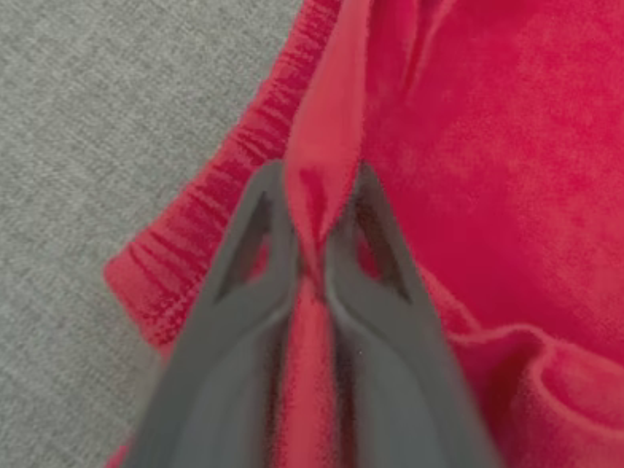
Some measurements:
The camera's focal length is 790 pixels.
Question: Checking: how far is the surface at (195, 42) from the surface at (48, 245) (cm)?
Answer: about 5.4 centimetres

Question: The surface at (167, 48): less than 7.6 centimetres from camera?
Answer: no

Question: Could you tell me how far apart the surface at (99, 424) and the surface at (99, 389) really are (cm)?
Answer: about 0.7 centimetres

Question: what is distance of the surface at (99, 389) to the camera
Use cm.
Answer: about 16.4 centimetres

